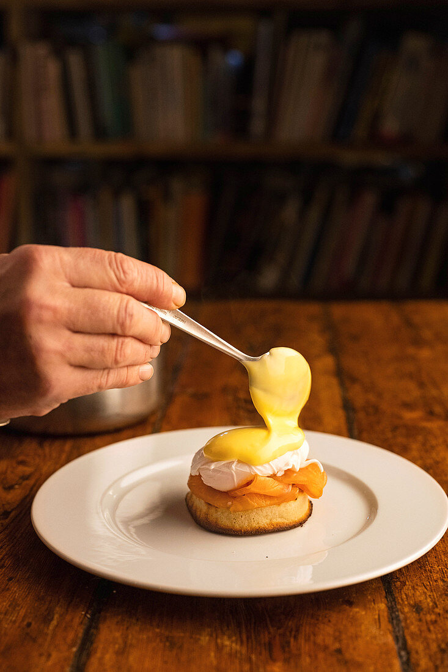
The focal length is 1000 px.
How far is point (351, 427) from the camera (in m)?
0.853
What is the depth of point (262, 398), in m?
0.714
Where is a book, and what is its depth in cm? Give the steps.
Pixel: (341, 73)
Edge pixels: (326, 138), (356, 16)
Span in pixels = √((356 − 326)² + (138 − 16)²) = 126 px
Actual span ≈ 21.1 cm
Depth = focal length × actual span / span in pixels = 1000 × 21.1 / 126 = 167.5 cm
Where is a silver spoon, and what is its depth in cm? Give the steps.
Pixel: (199, 332)
Edge pixels: (141, 301), (257, 360)
Span in pixels = √((257 − 141)² + (360 − 301)²) = 130 px
Actual span ≈ 8.7 cm
Depth = focal length × actual span / span in pixels = 1000 × 8.7 / 130 = 66.9 cm
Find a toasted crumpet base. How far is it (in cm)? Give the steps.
Pixel: (249, 517)
Edge pixels: (193, 517), (310, 514)
Span in pixels = √((310 − 193)² + (517 − 514)²) = 117 px
Actual span ≈ 7.9 cm
Depth = focal length × actual span / span in pixels = 1000 × 7.9 / 117 = 67.5 cm
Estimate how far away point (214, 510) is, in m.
0.672
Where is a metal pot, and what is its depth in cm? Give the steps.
Pixel: (99, 410)
Edge pixels: (11, 427), (161, 393)
Span in pixels = √((161 − 11)² + (427 − 393)²) = 154 px
Actual span ≈ 12.6 cm
Depth = focal length × actual span / span in pixels = 1000 × 12.6 / 154 = 81.8 cm
